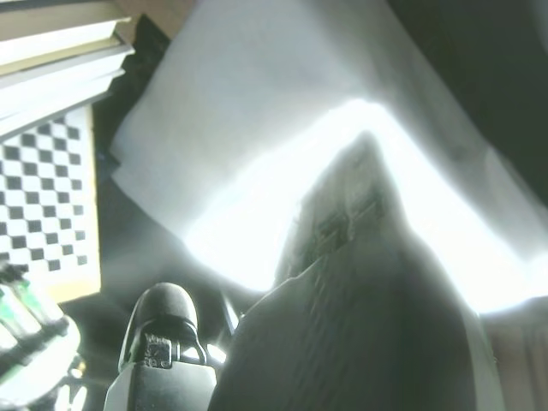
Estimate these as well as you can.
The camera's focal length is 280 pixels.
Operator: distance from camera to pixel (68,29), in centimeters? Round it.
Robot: 21 cm
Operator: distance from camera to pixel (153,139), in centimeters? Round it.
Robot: 48 cm
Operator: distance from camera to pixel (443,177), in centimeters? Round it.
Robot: 39 cm
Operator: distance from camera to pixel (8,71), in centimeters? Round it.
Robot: 19 cm
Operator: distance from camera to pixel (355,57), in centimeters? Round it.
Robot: 30 cm
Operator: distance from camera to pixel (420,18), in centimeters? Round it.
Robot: 36 cm
